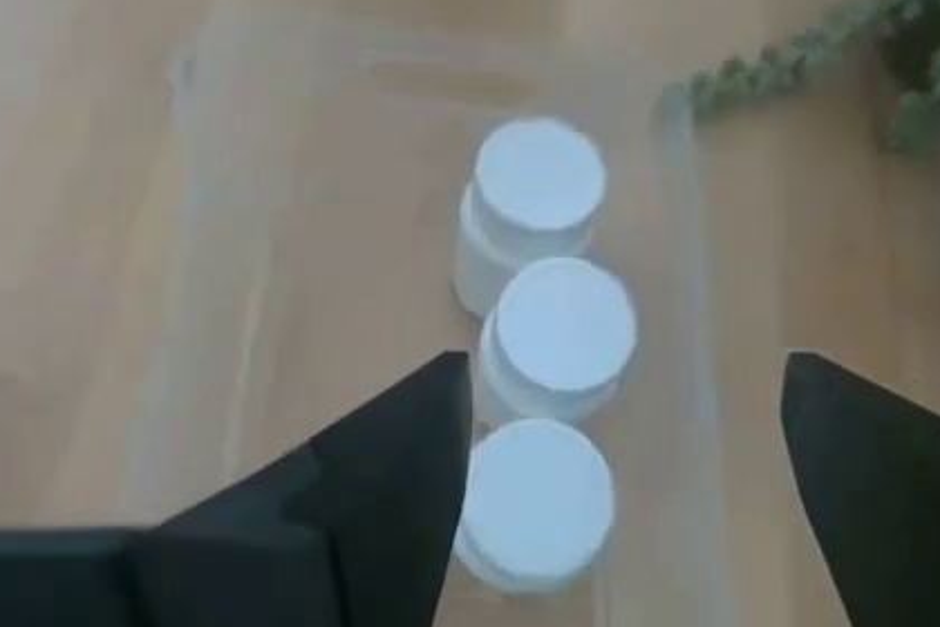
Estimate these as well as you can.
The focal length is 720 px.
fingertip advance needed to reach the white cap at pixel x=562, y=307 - 6.9cm
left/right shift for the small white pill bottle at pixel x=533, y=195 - Left by 1.6cm
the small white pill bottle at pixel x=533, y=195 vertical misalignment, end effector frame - Up by 1.1cm
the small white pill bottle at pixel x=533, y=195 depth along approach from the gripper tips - 8.8cm
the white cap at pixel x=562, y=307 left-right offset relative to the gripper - Left by 0.8cm
